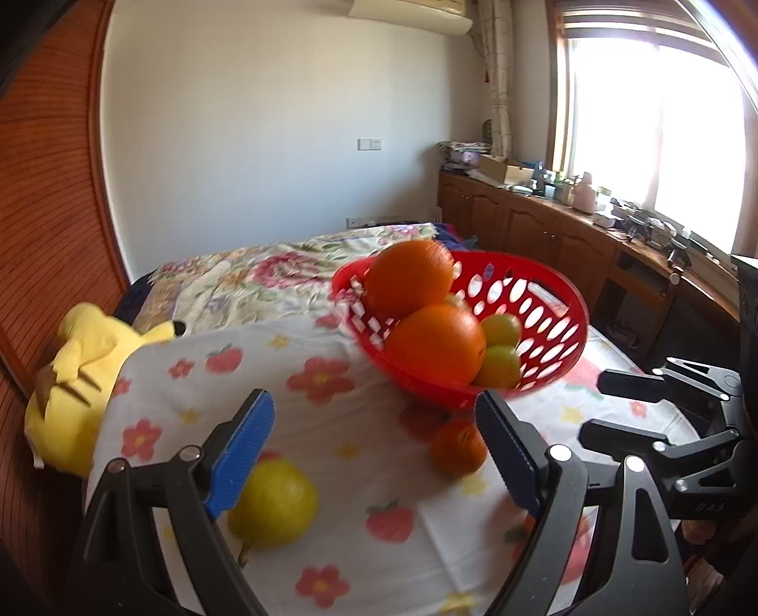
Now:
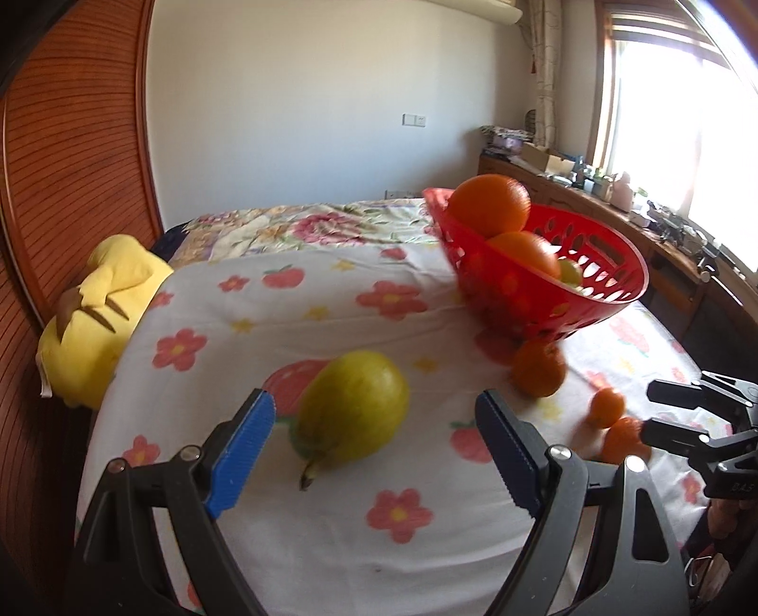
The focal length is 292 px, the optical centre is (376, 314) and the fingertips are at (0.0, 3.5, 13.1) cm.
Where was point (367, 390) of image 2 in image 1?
[270, 504]
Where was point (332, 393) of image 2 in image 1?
[244, 504]
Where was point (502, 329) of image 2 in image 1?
[427, 404]
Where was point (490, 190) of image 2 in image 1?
[407, 261]
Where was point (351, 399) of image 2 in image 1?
[259, 511]
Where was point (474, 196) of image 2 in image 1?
[390, 271]
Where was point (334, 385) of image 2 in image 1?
[245, 499]
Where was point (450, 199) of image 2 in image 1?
[365, 278]
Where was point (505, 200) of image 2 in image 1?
[424, 269]
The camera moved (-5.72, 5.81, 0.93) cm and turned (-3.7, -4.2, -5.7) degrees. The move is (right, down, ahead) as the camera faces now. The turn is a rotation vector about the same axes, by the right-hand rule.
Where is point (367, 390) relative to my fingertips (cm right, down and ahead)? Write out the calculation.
Same point in image 1: (270, 504)
Lens distortion: too large to triangulate
Estimated depth ≈ 13.8 cm
Right of the camera = (x - centre x) * depth / focal length = (367 - 376) * 13.8 / 292 = -0.4 cm
Down from the camera = (y - centre y) * depth / focal length = (390 - 314) * 13.8 / 292 = 3.6 cm
From the fingertips = (right, down, depth) - fingertips = (-0.4, 3.6, 13.8) - (0.0, 3.5, 13.1) = (-0.4, 0.1, 0.7) cm
Would closing now pinch that exact spot? maybe
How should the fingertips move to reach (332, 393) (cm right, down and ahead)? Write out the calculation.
Same point in image 1: (244, 504)
Lens distortion: too large to triangulate
Estimated depth ≈ 13.8 cm
Right of the camera = (x - centre x) * depth / focal length = (332 - 376) * 13.8 / 292 = -2.1 cm
Down from the camera = (y - centre y) * depth / focal length = (393 - 314) * 13.8 / 292 = 3.7 cm
From the fingertips = (right, down, depth) - fingertips = (-2.1, 3.7, 13.8) - (0.0, 3.5, 13.1) = (-2.1, 0.2, 0.7) cm
Would closing now pinch that exact spot? maybe
